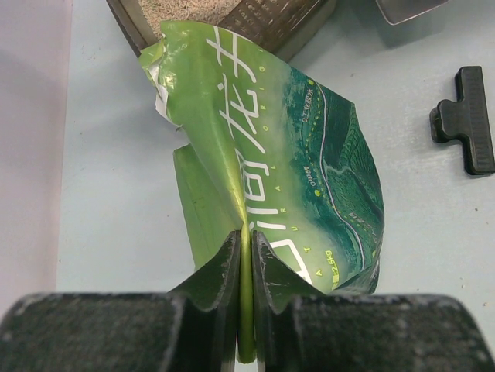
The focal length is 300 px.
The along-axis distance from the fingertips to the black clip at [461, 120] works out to 137 mm.
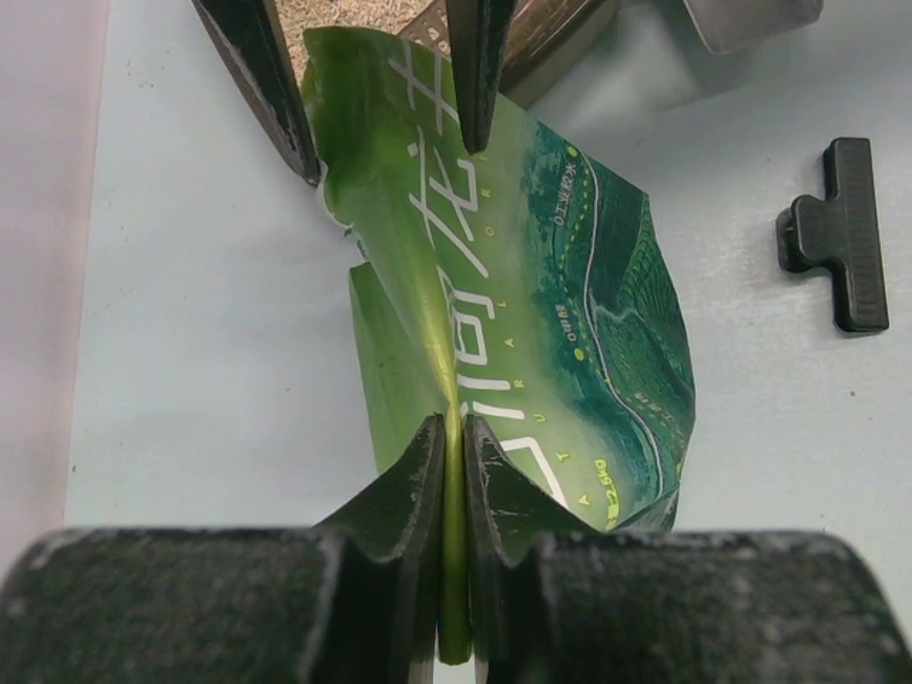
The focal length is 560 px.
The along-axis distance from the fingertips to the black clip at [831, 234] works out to 138 mm.
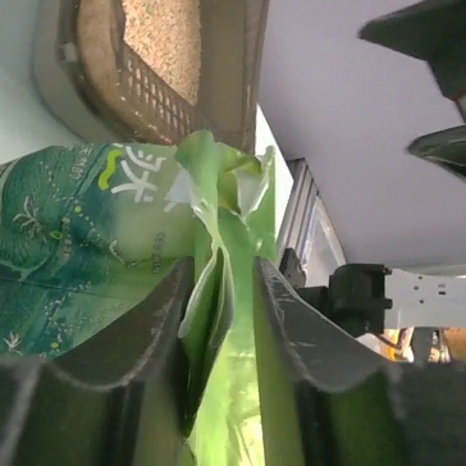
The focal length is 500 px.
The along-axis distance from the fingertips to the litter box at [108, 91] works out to 199 mm.
